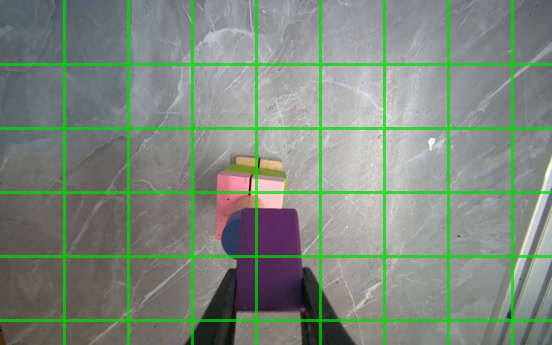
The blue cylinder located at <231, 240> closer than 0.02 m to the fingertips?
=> nope
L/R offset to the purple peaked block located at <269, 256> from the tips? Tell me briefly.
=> 0.001 m to the right, roughly.
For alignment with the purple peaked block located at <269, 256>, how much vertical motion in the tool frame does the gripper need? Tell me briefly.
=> Moving 0.014 m up aligns it.
